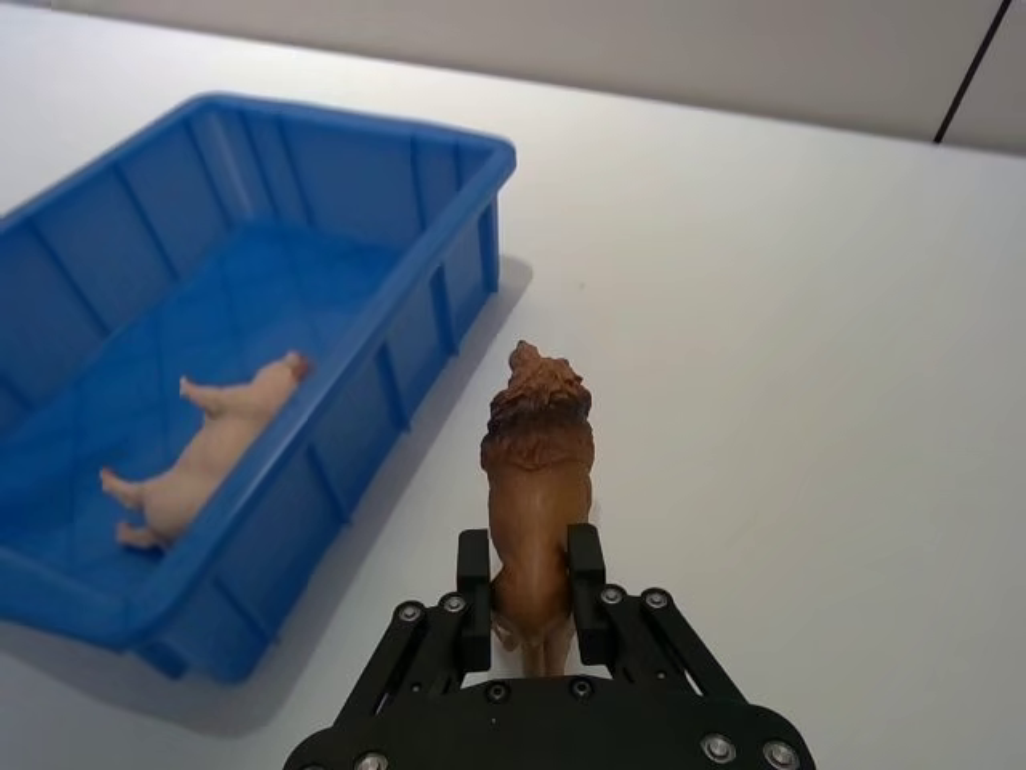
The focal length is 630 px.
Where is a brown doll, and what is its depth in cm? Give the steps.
Location: (536, 457)
Edge pixels: (488, 508), (590, 508)
Span in pixels = 590 − 488 = 102 px
Real span ≈ 2.8 cm
Depth = focal length × real span / span in pixels = 630 × 2.8 / 102 = 17.3 cm
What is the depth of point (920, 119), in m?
0.408
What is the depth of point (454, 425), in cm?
26.6
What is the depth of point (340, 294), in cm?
32.0
